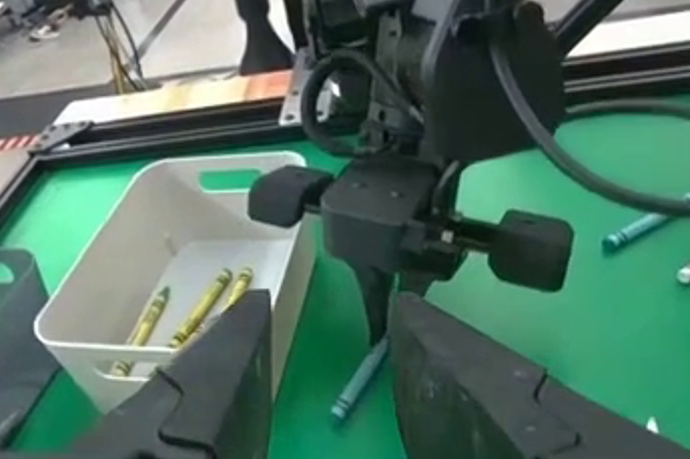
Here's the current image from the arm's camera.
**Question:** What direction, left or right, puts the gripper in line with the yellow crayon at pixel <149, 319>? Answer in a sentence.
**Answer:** Compared with the jaws, the yellow crayon at pixel <149, 319> is off to the left.

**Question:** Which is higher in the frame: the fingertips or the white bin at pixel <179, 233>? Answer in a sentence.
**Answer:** The white bin at pixel <179, 233> is higher in the frame.

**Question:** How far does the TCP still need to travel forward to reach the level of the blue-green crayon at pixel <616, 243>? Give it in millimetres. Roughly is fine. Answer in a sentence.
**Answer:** For the fingertips to be even with the blue-green crayon at pixel <616, 243>, the arm must advance 309mm.

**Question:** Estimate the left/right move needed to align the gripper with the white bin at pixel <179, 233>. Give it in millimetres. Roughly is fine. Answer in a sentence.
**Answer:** To line the gripper up with the white bin at pixel <179, 233>, it needs to move 89mm left.

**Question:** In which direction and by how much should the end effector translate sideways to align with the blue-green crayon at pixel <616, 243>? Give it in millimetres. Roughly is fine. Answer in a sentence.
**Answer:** The lateral move that lines the hand up with the blue-green crayon at pixel <616, 243> is 222mm right.

